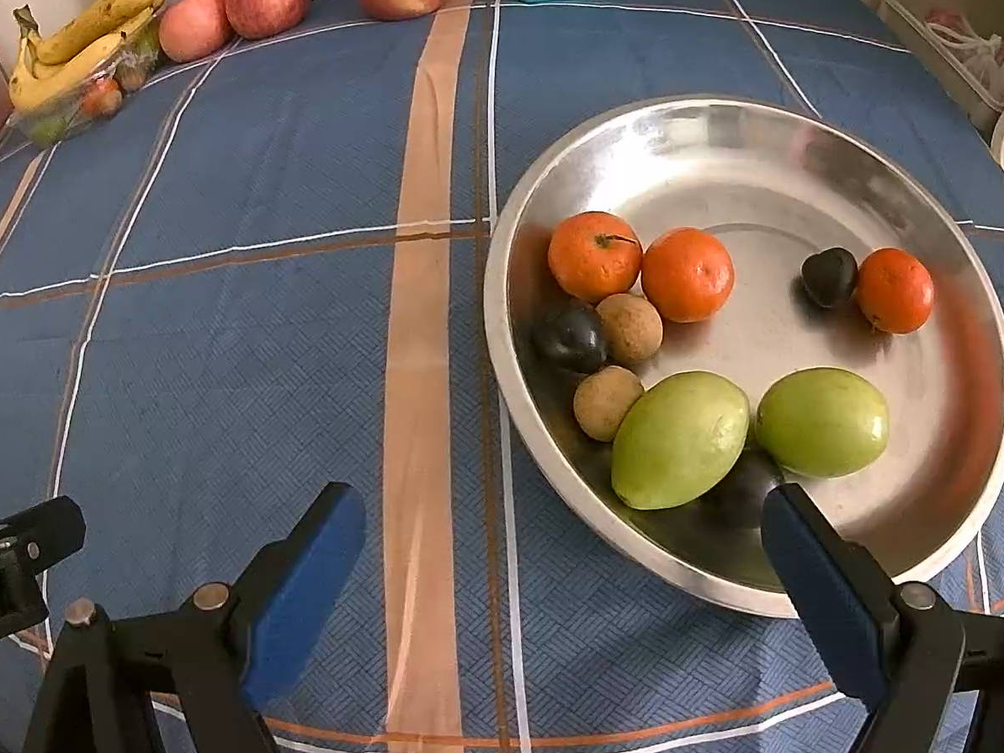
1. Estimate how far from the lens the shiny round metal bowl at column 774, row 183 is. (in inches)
approx. 10 inches
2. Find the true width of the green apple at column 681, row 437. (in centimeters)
approx. 4 centimeters
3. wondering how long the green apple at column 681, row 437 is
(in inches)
approx. 2 inches
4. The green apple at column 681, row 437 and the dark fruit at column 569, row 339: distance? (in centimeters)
approx. 5 centimeters
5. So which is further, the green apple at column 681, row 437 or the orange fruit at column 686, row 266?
the orange fruit
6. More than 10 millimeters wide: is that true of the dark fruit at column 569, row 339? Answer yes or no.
yes
